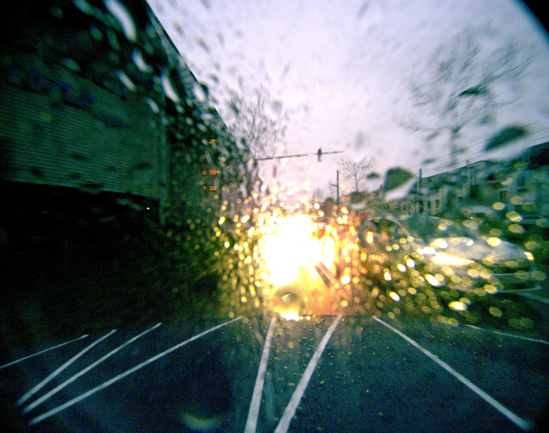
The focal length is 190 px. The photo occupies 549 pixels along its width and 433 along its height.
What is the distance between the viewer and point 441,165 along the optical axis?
323 inches

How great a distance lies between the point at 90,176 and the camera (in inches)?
584

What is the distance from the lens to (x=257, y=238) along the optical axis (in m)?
14.8

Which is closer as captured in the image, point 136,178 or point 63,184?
point 63,184

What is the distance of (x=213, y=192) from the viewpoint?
35138 mm

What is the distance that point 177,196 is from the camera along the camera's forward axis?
35.5m

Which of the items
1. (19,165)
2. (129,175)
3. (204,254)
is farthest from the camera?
(129,175)

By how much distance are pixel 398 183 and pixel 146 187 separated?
84275 mm

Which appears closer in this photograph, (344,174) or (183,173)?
(344,174)

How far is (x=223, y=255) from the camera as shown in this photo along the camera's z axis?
7573mm

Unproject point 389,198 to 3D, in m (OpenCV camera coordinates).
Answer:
(44.62, -8.01, 75.62)

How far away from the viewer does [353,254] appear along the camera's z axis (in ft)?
22.8

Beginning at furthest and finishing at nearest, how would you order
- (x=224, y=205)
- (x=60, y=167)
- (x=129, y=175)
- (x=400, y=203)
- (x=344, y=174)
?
(x=400, y=203) → (x=224, y=205) → (x=344, y=174) → (x=129, y=175) → (x=60, y=167)

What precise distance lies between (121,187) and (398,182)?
8641 centimetres

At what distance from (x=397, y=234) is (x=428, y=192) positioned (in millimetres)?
63175

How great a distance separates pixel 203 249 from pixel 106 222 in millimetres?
8649

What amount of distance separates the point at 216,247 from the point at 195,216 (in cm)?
2838

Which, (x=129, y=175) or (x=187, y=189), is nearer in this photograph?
(x=129, y=175)

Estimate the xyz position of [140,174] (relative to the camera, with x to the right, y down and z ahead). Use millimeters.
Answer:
(-13144, -4258, 18745)

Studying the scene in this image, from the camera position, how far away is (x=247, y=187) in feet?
163

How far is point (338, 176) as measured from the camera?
29153 millimetres

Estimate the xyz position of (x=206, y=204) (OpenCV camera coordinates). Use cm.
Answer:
(-1266, -267, 3523)

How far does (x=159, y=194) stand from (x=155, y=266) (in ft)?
62.1
